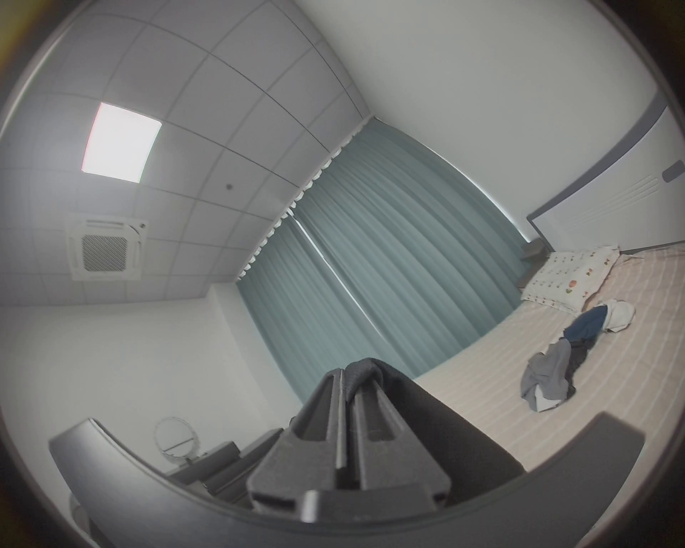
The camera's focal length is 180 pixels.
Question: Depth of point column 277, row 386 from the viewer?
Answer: 2.29 metres.

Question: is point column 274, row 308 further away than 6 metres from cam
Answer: No.

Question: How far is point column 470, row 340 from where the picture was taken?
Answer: 1.46 metres.

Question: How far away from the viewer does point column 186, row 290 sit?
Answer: 2.34 metres.

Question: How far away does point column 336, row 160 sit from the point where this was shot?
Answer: 2.14 metres.

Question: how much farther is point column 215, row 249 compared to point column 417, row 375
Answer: 0.53 metres.

